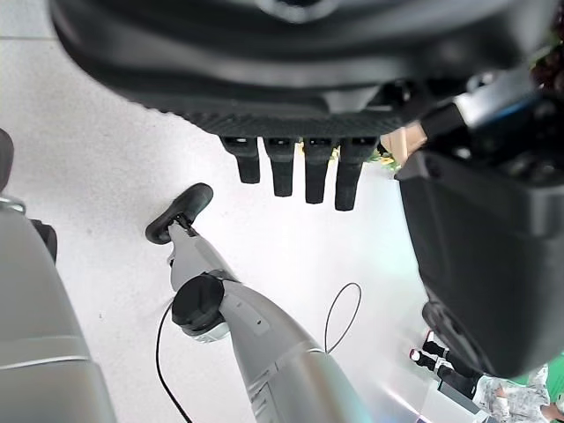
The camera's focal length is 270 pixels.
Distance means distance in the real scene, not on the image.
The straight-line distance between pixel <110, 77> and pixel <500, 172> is 8.6 cm.
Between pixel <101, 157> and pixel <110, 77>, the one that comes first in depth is pixel <110, 77>.
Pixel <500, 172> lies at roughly 6.2 cm from the camera.
